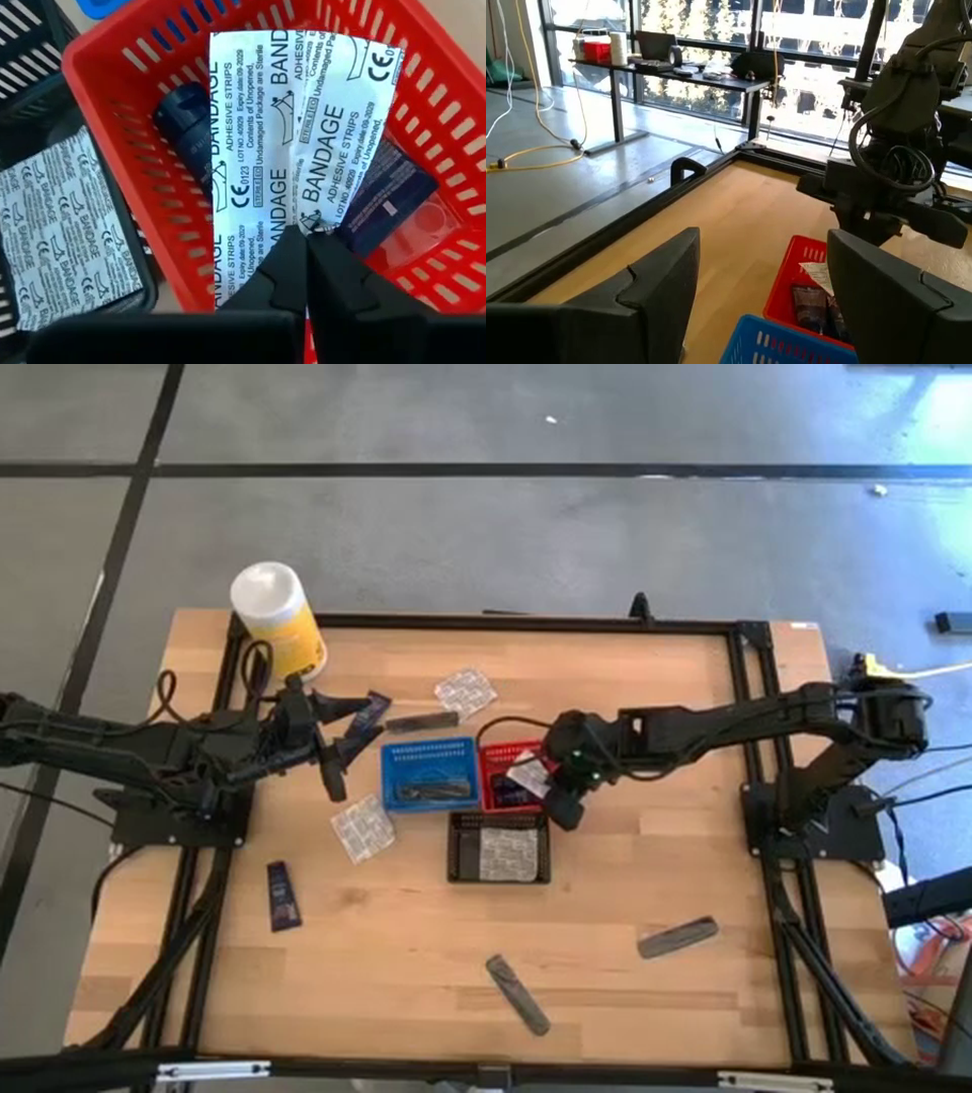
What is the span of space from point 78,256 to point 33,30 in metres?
0.112

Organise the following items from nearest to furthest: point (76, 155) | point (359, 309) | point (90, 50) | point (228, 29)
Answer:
point (359, 309)
point (90, 50)
point (228, 29)
point (76, 155)

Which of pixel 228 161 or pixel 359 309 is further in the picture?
pixel 228 161

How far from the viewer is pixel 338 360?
6.8 cm

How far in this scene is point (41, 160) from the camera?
0.195 m

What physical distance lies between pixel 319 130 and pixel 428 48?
4.8cm

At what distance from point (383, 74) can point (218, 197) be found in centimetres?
5.8

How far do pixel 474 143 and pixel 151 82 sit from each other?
13.2 centimetres

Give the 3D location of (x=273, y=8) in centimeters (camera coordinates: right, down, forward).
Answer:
(1.5, -8.0, 15.9)

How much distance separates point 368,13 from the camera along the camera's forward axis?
12.5 centimetres

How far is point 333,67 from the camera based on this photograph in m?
0.093

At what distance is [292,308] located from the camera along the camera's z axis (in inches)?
2.34

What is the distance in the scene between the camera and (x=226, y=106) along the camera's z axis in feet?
0.328

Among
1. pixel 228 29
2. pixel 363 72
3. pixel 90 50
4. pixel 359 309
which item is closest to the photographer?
pixel 359 309

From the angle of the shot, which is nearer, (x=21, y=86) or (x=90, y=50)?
(x=90, y=50)

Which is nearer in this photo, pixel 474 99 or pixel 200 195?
pixel 474 99

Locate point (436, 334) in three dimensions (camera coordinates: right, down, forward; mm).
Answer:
(21, 16, 35)

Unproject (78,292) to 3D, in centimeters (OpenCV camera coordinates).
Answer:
(-7.9, 5.3, 17.4)

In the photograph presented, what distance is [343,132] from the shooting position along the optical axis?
95 millimetres

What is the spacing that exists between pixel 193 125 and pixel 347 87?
7.3cm

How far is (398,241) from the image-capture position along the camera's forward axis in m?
0.142

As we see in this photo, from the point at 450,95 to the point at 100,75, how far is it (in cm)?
12.9

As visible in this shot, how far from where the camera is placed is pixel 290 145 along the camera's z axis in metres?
0.099
